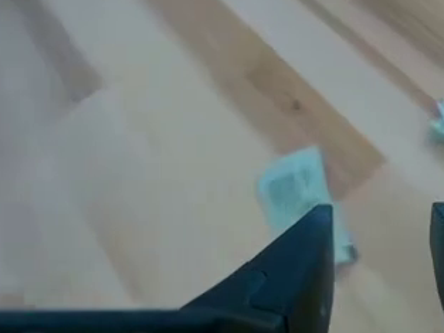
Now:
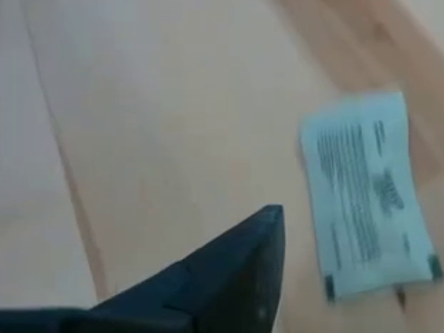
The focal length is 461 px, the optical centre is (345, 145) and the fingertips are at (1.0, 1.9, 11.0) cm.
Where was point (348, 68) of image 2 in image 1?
[280, 135]
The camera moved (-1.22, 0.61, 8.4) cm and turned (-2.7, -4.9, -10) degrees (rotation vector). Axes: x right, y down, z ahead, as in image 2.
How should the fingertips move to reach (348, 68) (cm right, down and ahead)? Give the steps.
In image 1: (280, 135)
Lens distortion: small
Corrected for the turn = (280, 135) rotated by (2.7, 4.9, 10) degrees = (324, 106)
Parallax in y = 106 - 68 = 38 px
Pixels from centre = 106 - 145 = -39 px
Depth = (focal length * move down - pixels from centre * move ahead) / parallax = (461 * 0.61 - (-39) * 8.4) / 38 = (281.21 - (-327.6)) / 38 = 608.81 / 38 = 16.0 cm
Right of the camera = (x - centre x) * depth / focal length = (348 - 345) * 16.0 / 461 = 0.1 cm
Down from the camera = (y - centre y) * depth / focal length = (68 - 145) * 16.0 / 461 = -2.7 cm
Offset = (right, down, depth) - fingertips = (0.1, -2.7, 16.0) - (1.0, 1.9, 11.0) = (-0.9, -4.6, 5.0) cm
Would closing now pinch that exact spot? no
